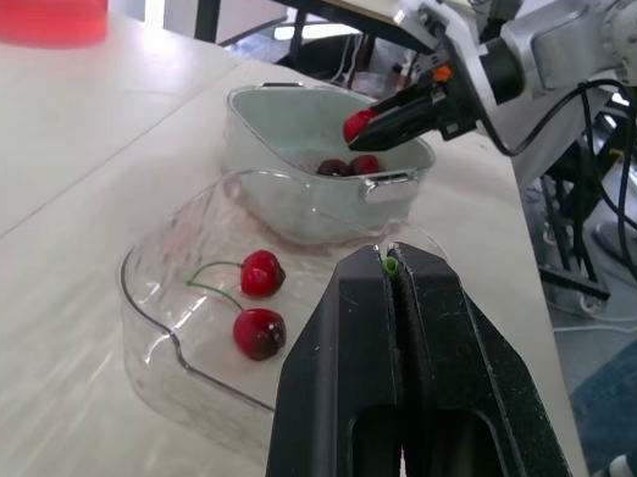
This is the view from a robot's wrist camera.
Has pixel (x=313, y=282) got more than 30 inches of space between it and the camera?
No.

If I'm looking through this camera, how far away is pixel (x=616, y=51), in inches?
Its depth is about 11.6 inches.

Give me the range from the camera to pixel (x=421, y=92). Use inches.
It's about 13.1 inches away.

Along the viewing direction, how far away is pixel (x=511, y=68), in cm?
It's 31.6 centimetres away.

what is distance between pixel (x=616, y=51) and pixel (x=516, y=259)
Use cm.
Around 19.0 centimetres.

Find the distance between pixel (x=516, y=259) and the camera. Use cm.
42.4 centimetres, roughly.

